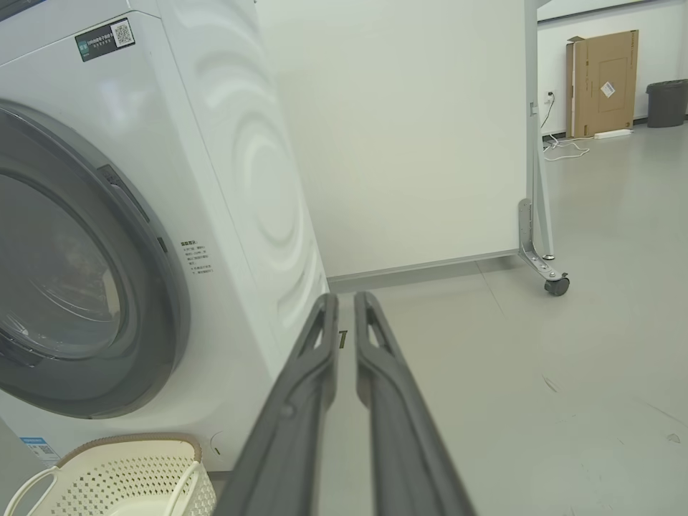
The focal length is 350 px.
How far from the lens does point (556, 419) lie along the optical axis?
2.041ft

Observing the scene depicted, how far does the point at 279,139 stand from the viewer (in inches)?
26.61

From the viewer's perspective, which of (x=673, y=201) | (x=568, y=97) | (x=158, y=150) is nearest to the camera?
(x=158, y=150)

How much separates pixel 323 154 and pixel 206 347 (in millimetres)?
685

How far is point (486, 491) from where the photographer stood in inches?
21.16

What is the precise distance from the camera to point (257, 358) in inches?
19.87

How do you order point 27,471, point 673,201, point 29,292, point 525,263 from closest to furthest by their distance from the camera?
1. point 29,292
2. point 27,471
3. point 525,263
4. point 673,201

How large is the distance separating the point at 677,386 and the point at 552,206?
3.534ft

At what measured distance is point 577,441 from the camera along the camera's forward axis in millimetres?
577

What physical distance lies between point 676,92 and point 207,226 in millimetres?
3552

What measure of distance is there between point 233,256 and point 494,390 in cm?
58.0

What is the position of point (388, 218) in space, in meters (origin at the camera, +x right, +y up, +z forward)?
(0.137, 0.123, 1.087)

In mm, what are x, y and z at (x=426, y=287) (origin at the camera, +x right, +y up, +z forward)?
(268, -96, 1150)

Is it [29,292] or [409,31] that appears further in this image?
[409,31]

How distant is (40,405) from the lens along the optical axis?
1.835ft

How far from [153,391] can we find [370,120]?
81.8 cm

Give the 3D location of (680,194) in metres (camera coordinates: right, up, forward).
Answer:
(1.354, 0.255, 1.366)

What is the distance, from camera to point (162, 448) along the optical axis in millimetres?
606

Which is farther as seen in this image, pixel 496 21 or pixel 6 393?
pixel 496 21

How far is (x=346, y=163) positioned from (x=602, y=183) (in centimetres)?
138.3

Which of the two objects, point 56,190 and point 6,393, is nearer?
point 56,190

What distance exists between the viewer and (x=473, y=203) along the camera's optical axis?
1.052 m

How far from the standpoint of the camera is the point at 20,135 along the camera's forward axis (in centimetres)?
36.9
